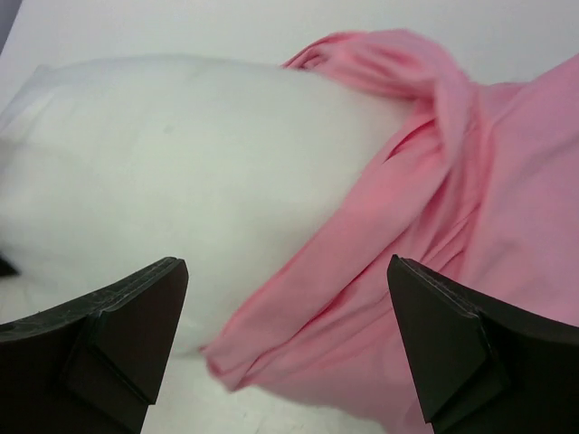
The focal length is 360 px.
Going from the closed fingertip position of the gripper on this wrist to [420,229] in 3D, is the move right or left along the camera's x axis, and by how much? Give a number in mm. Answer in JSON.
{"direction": "right", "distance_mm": 92}

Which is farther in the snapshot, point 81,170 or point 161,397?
point 161,397

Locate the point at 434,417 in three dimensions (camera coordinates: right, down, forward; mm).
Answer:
(44, 60, 105)

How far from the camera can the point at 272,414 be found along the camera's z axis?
0.385m

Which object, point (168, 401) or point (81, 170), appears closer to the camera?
point (81, 170)

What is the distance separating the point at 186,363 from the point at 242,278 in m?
0.204

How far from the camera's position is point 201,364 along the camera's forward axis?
0.410 metres

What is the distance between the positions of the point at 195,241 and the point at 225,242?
0.024m

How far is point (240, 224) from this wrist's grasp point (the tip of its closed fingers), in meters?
0.123

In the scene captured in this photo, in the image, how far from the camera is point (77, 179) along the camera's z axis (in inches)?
11.60

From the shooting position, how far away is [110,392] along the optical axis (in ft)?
0.293

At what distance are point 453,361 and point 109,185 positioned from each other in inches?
11.03

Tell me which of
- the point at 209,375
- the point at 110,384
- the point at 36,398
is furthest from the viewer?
the point at 209,375

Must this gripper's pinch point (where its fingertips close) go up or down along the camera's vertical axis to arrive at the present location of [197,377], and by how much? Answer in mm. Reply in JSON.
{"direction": "down", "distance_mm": 167}

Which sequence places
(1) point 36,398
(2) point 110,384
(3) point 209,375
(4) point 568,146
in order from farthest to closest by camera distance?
(3) point 209,375 > (4) point 568,146 > (2) point 110,384 > (1) point 36,398

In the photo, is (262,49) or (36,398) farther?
(262,49)

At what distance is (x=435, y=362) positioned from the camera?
105 mm

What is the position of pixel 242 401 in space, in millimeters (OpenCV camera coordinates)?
(-50, 207, 393)

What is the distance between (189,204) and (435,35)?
40.8 centimetres

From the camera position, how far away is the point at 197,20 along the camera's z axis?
537 millimetres

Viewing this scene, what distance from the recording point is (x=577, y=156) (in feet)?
0.796

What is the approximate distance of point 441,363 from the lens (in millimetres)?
100

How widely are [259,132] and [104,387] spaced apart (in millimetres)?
223

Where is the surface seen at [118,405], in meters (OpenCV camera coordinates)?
(-0.045, 0.051, 0.094)

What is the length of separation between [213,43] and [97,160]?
1.016 ft

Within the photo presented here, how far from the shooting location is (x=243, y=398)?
39.4 centimetres

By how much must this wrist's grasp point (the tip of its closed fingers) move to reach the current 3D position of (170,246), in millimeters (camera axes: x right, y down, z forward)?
(-89, 5, 129)
